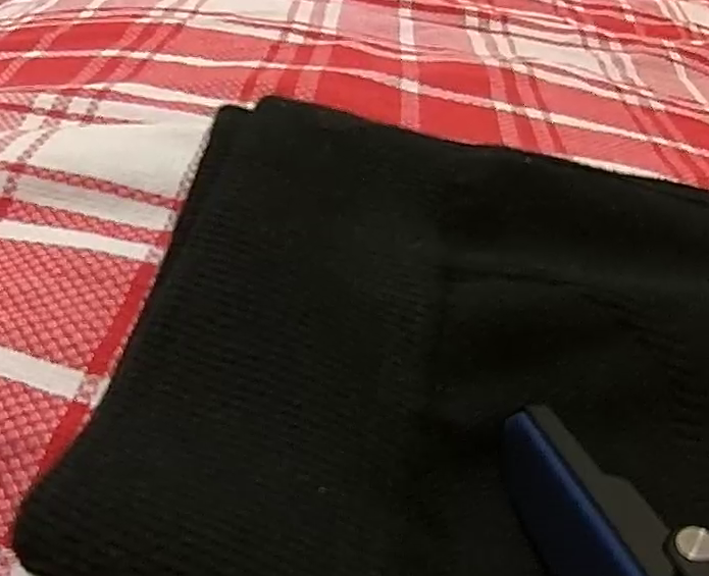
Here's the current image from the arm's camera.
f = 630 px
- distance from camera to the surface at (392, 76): 24.1 centimeters
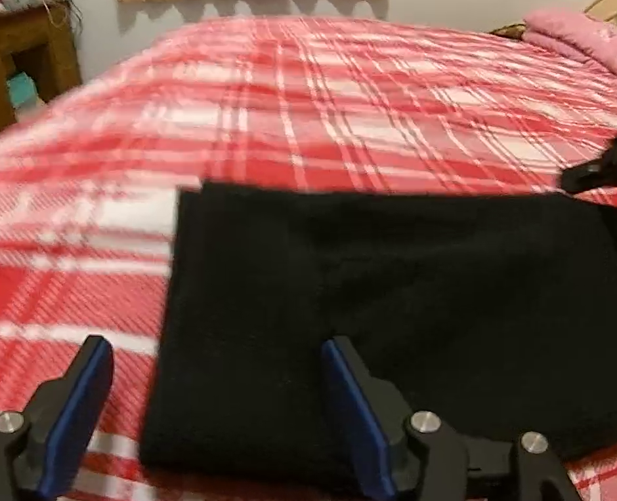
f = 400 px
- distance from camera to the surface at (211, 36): 80.1 centimeters
